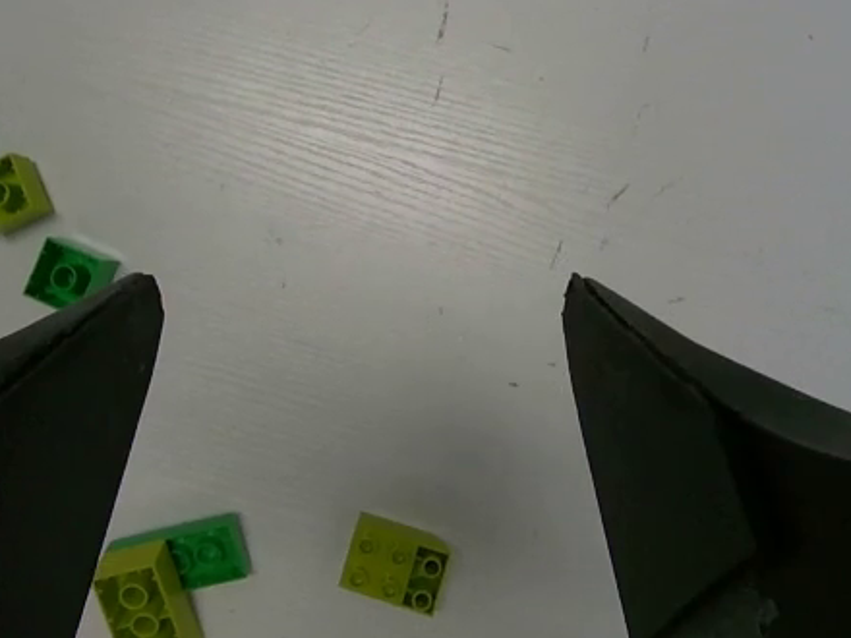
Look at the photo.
Is the yellow-green lego at [146, 604] left or right of the robot hand?

left

How far back from the lens is the yellow-green lego at [146, 604]?

around 0.35 m

